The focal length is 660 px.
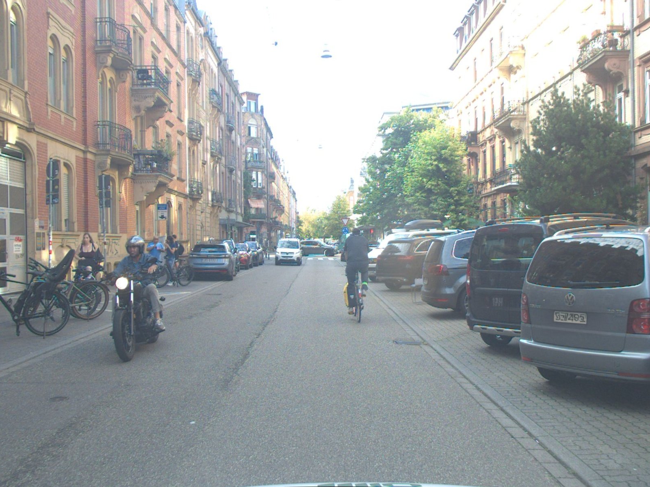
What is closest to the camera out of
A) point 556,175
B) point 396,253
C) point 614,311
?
point 614,311

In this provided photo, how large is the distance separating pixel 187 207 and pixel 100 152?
17.0 metres

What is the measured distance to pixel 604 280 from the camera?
5.91 m

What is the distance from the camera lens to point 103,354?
8.94m

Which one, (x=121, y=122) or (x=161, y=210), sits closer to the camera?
(x=121, y=122)

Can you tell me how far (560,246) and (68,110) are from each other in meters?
18.9

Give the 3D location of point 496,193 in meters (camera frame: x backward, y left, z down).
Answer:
(-44.09, -11.57, -3.21)

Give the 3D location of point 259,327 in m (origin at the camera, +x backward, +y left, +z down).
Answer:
(-12.15, 1.21, 1.47)

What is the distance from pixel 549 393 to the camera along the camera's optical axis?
22.0 ft

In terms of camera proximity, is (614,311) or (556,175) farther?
(556,175)

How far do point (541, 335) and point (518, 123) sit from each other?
32.7 m

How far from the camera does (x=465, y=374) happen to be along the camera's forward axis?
792 centimetres

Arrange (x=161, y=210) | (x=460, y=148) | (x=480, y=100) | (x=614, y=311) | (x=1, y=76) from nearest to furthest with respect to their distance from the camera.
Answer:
(x=614, y=311) → (x=1, y=76) → (x=161, y=210) → (x=460, y=148) → (x=480, y=100)

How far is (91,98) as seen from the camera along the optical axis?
2285 cm

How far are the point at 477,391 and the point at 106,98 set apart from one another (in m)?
21.3

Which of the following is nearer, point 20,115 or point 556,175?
point 20,115

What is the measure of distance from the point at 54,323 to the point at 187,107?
1237 inches

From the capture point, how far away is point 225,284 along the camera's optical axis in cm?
2472

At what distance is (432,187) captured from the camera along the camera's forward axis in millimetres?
43268

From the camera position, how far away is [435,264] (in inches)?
523

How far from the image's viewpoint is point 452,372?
7.98m

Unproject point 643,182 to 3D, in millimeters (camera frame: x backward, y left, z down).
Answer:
(-22824, -11175, -2038)

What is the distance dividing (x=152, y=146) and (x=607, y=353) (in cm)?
2791
